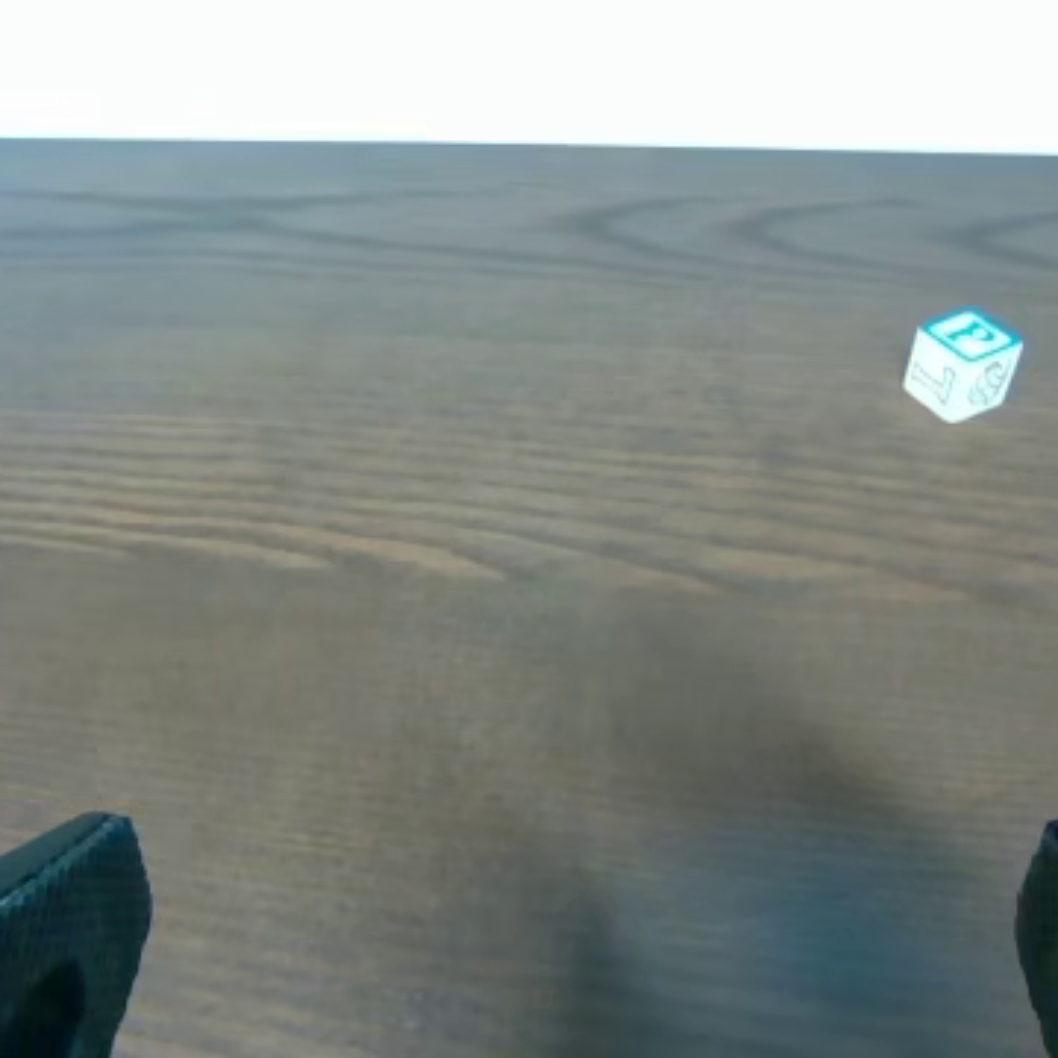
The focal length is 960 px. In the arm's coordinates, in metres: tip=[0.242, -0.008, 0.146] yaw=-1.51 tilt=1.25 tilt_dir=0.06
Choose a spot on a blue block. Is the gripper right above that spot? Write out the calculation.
Blue block: pixel (962, 365)
Spot straight below the gripper: below the image
Error right in the image ≈ 0.148 m
Error up in the image ≈ 0.260 m
Image right, in the arm's axes = (cos(yaw), sin(yaw)) = (cos(-1.51), sin(-1.51)) = (0.061, -0.998)
Image up, in the arm's axes = (-sin(yaw), cos(yaw)) = (0.998, 0.061)
Move = error right * image right + error up * image up = 0.148 * (0.061, -0.998) + 0.260 * (0.998, 0.061) = (0.269, -0.132) m
Goal = tip + move = (0.242, -0.008) + (0.269, -0.132) = (0.511, -0.140) m
Length of the move = sqrt(0.269^2 + (-0.132)^2) = 0.300 m
Lined up (within 0.02 m)? 0.300 >= 0.02, so no
